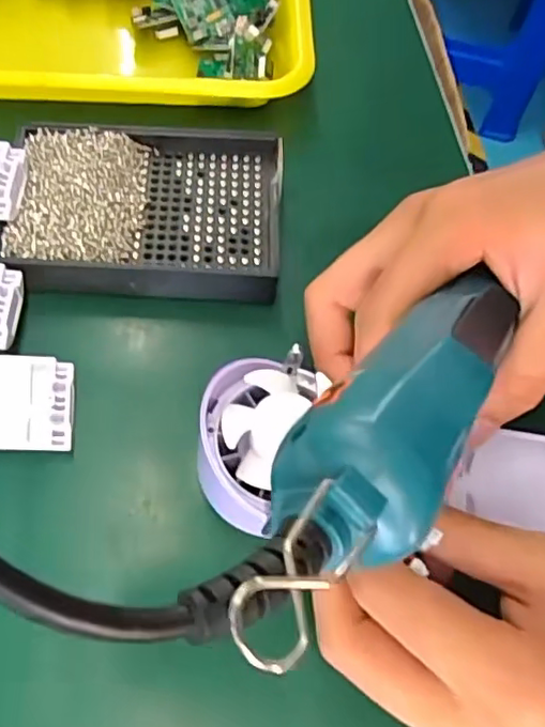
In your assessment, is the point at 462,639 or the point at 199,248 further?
the point at 199,248

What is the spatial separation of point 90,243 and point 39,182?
4.2 centimetres

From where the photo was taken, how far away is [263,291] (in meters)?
0.30

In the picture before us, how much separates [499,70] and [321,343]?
3.985 feet

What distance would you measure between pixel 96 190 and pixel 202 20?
0.14 m

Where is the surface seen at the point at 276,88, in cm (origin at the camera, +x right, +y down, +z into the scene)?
(-0.3, -15.0, 34.0)

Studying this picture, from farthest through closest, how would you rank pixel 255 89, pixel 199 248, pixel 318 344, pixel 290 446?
pixel 255 89
pixel 199 248
pixel 318 344
pixel 290 446

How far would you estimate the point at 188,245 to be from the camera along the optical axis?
305 millimetres

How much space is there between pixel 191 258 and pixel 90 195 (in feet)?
0.20

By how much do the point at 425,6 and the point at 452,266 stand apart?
785mm

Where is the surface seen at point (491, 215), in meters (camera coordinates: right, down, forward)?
(0.068, -0.051, 0.226)

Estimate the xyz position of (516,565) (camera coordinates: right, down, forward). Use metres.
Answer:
(0.072, 0.063, 0.217)

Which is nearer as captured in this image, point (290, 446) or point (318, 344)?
point (290, 446)

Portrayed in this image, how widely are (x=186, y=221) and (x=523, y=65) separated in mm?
1182

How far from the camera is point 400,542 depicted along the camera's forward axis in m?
0.14

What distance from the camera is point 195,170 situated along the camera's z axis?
0.32 m

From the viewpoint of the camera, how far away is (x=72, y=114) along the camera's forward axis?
1.152 ft

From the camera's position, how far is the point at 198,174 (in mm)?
323

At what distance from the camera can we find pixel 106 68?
0.42 meters

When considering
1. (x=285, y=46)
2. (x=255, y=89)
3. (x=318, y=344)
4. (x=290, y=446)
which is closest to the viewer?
(x=290, y=446)

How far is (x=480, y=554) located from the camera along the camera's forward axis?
22.2 centimetres

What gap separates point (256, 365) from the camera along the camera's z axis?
25.6 cm
